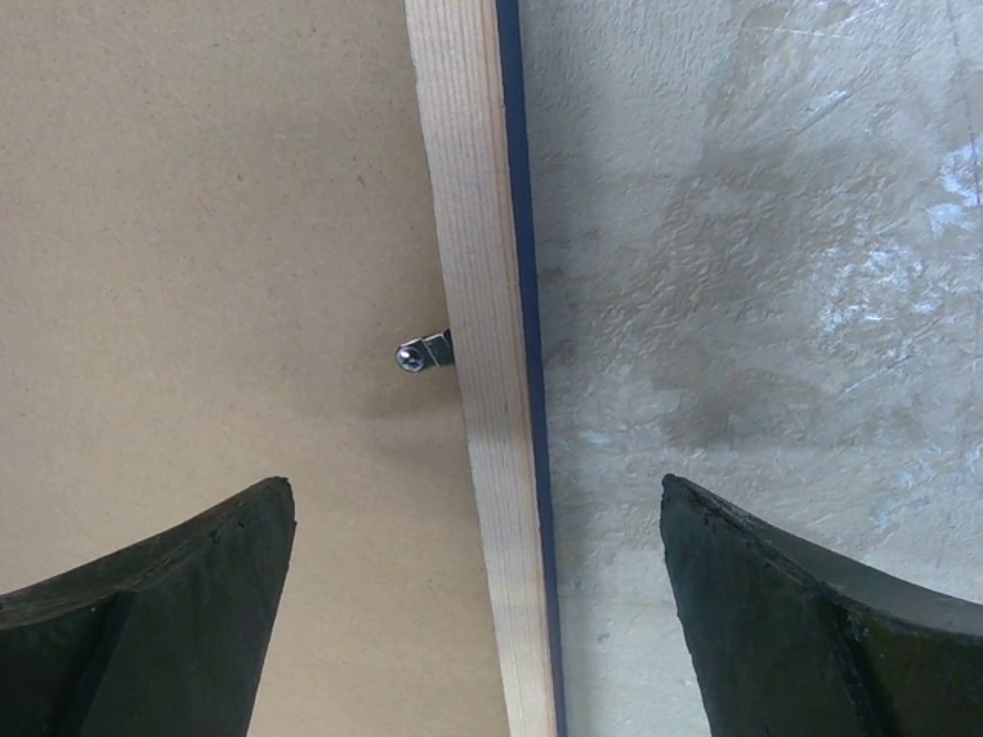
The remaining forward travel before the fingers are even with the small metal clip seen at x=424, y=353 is 3 centimetres.
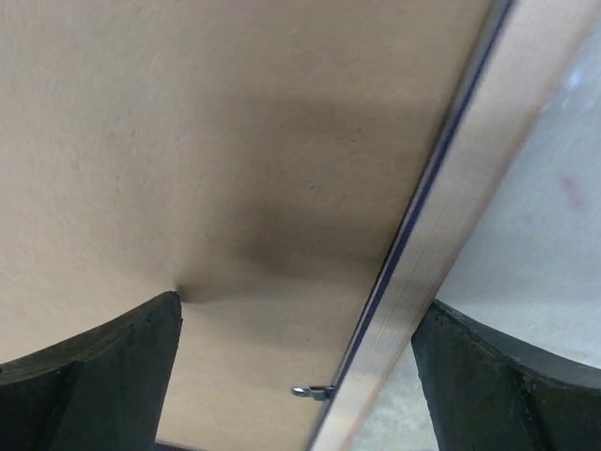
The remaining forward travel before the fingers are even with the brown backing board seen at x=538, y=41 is 1 centimetre.
